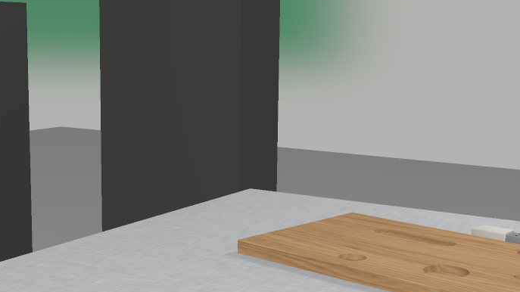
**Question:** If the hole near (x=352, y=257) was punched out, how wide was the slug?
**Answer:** 0.7 in

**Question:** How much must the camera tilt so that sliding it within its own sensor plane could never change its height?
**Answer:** 82°

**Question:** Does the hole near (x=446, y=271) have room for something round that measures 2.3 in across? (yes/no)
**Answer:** no

